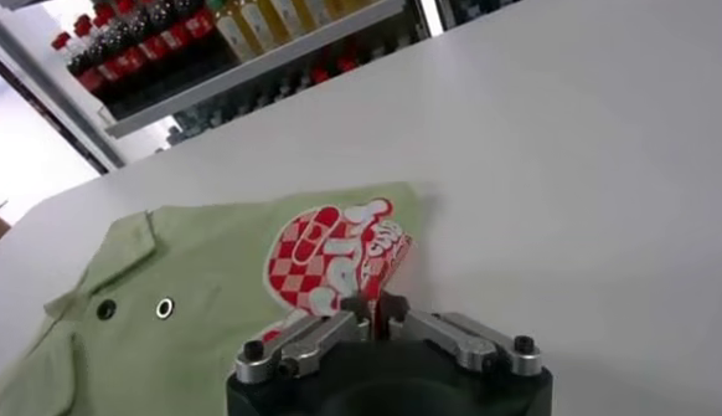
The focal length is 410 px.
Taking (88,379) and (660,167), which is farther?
(88,379)

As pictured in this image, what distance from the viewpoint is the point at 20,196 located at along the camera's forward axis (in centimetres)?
228.7

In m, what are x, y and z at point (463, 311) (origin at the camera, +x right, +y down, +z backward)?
(0.054, 0.054, -0.214)

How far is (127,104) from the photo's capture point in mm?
1140

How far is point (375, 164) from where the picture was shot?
1.125 ft

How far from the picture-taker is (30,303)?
42.3 centimetres

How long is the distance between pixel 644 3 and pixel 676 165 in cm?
20.6

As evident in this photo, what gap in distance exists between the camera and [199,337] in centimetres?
27.2

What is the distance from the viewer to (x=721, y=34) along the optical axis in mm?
281

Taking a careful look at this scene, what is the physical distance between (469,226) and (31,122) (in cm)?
241.8

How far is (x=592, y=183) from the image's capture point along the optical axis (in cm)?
23.6

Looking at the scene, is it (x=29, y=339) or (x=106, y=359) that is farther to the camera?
(x=29, y=339)

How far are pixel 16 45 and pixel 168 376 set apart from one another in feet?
6.807

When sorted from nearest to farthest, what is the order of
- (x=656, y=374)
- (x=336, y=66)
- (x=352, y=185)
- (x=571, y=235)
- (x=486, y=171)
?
(x=656, y=374), (x=571, y=235), (x=486, y=171), (x=352, y=185), (x=336, y=66)

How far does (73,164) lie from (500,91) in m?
2.401

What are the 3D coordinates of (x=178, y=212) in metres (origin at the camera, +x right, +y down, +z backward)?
(-0.181, 0.005, -0.407)

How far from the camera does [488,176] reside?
0.910 feet

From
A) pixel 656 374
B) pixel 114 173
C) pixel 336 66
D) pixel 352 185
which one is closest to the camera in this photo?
pixel 656 374

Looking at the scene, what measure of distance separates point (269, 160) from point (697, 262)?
354 millimetres

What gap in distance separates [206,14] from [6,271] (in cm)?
71.1

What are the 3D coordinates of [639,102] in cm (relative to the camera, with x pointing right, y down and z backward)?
(18.3, -6.9, -26.7)

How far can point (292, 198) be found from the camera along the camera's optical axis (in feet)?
1.136
